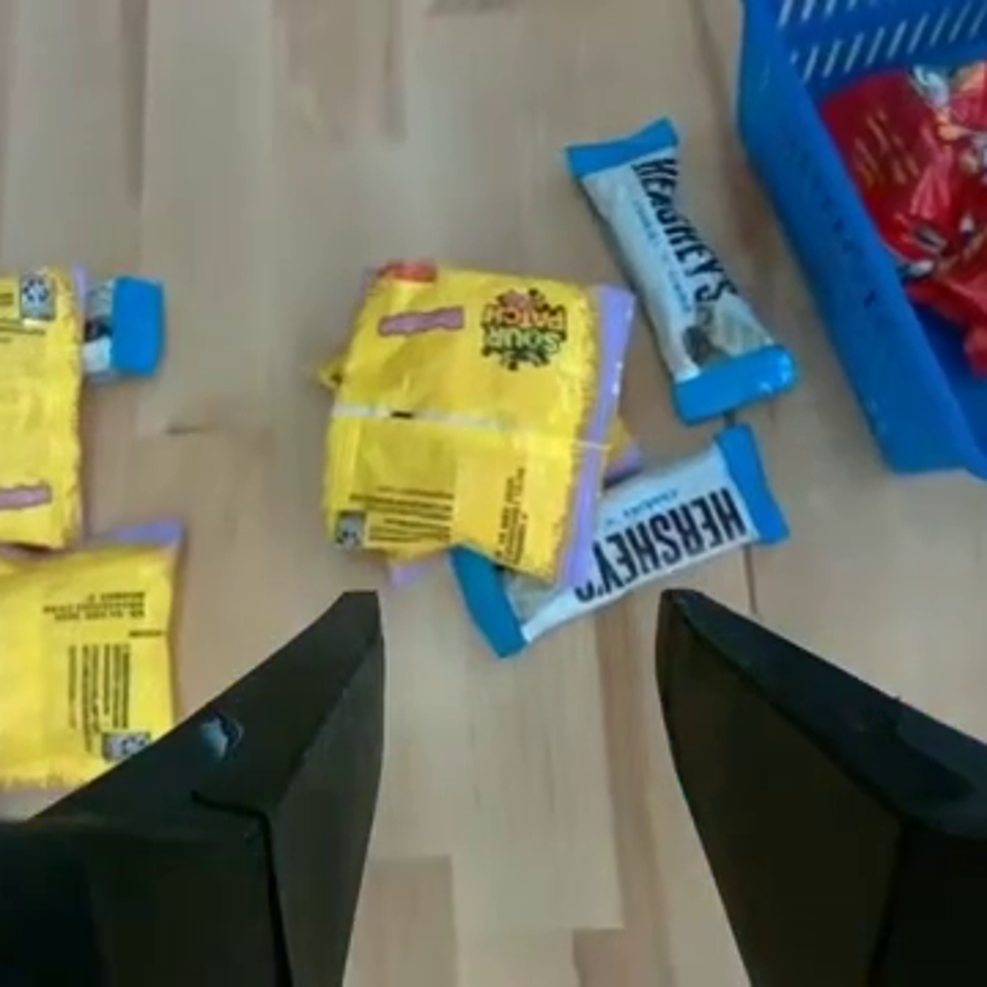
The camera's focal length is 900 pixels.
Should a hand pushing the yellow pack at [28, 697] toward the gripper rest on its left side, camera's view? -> yes
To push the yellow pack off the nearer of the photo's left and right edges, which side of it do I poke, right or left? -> right
